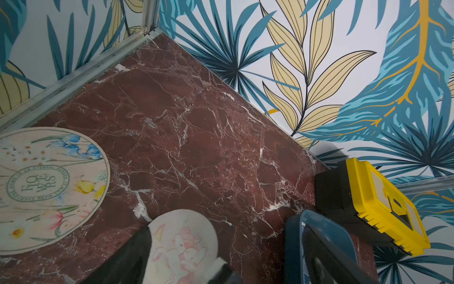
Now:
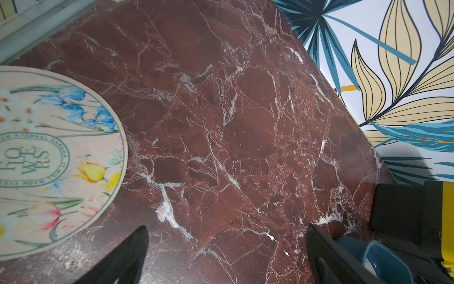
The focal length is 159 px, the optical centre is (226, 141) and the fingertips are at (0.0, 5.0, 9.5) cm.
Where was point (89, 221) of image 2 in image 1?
[83, 220]
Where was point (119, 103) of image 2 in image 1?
[102, 141]
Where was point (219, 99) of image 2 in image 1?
[174, 130]
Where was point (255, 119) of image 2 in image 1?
[203, 139]
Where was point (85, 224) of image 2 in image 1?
[80, 223]
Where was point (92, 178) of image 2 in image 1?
[85, 190]
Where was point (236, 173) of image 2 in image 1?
[193, 178]
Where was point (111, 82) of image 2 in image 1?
[97, 128]
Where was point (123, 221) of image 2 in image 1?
[108, 219]
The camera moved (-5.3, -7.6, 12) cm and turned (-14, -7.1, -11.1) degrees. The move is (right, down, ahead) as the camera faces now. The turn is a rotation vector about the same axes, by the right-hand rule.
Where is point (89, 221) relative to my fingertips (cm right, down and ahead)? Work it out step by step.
Same point in image 1: (83, 220)
Lens distortion: small
With the camera's turn undone = (83, 220) rotated by (14, 7.1, 11.1) degrees = (115, 149)
Disparity in y = 149 - 221 = -72 px
Pixels from centre = 149 - 141 = 8 px
Depth = (focal length × move down - pixels from centre × move ahead) / disparity = (159 × (-7.6) - 8 × 12) / (-72) = (-1208.4 - 96) / (-72) = -1304.4 / (-72) = 18.1 cm
Right of the camera ≈ -15.7 cm
Down from the camera ≈ 8.6 cm
Offset = (right, down, depth) - fingertips = (-15.7, 8.6, 18.1) - (0.0, 5.0, 9.5) = (-15.7, 3.6, 8.6) cm
Would the fingertips close on that exact spot? no
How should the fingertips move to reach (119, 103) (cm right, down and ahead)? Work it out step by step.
Same point in image 1: (102, 141)
Lens distortion: small, but non-square pixels can throw off triangulation
Depth ≈ 20.7 cm
Right of the camera ≈ -14.0 cm
Down from the camera ≈ -4.6 cm
Offset = (right, down, depth) - fingertips = (-14.0, -4.6, 20.7) - (0.0, 5.0, 9.5) = (-14.0, -9.6, 11.2) cm
Would the fingertips close on that exact spot? no
